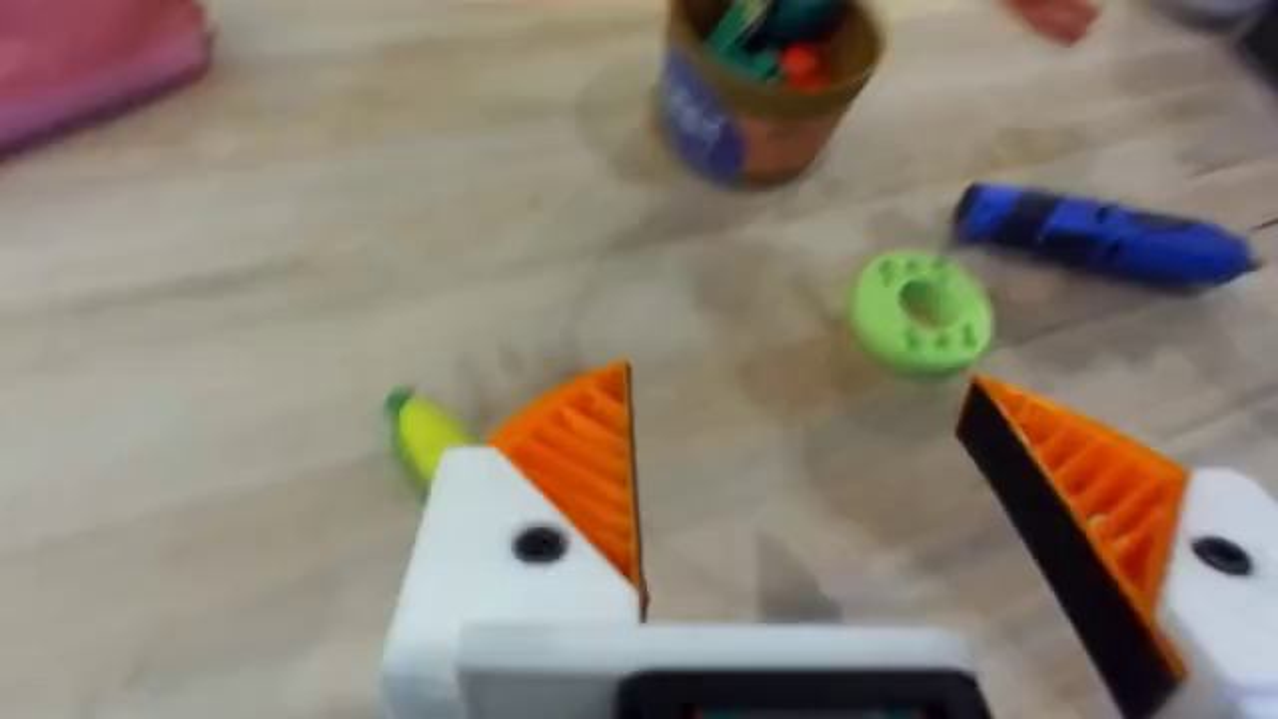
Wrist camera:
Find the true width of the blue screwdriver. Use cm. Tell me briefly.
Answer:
The estimated width of the blue screwdriver is 4.5 cm.
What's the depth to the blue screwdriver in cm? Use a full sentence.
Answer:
Measured from the camera, the blue screwdriver is 49.1 cm away.
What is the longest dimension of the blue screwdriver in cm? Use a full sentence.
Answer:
Based on the photo, the length of the blue screwdriver is estimated at 20.9 cm.
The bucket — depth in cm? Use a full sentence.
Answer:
The distance between the camera and the bucket comes out to 44.9 cm.
